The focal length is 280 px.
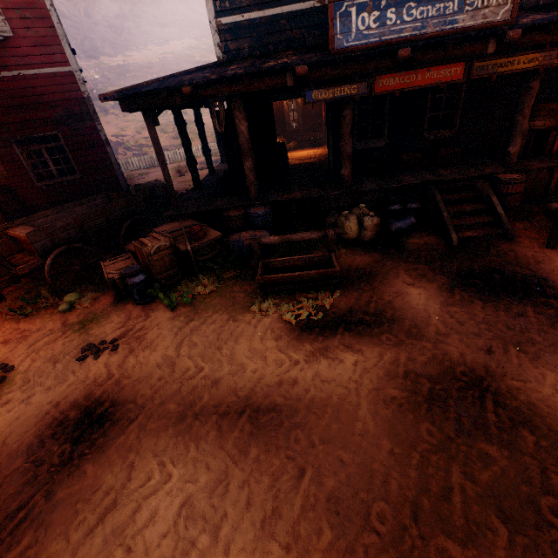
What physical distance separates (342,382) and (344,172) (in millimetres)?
5393

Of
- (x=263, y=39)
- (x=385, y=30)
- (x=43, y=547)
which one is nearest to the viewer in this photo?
(x=43, y=547)

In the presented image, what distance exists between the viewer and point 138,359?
14.6 ft

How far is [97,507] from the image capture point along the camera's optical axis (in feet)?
9.11

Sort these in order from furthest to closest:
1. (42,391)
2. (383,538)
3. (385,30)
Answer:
(385,30) → (42,391) → (383,538)

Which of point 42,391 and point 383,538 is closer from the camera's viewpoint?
point 383,538

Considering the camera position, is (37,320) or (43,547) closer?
(43,547)

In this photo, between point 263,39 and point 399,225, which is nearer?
point 399,225

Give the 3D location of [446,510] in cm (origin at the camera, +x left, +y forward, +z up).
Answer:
(-144, 240, -199)

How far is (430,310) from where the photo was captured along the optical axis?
450 cm

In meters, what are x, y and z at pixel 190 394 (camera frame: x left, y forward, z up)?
(1.20, 3.77, -1.56)

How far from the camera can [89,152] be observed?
10.2m

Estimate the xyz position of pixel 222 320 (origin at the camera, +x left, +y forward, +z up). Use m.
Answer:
(1.01, 5.01, -0.74)

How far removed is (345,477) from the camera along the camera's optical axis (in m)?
2.71

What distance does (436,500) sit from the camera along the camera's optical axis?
2479 millimetres

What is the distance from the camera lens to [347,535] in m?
2.35

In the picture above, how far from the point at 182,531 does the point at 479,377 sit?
11.8 ft

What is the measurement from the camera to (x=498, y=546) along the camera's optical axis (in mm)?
2174

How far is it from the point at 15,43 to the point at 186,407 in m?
12.0

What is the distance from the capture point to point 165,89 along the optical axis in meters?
5.82

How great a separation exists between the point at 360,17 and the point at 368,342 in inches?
241

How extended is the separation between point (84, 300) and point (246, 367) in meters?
4.39

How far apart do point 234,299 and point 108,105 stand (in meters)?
40.6
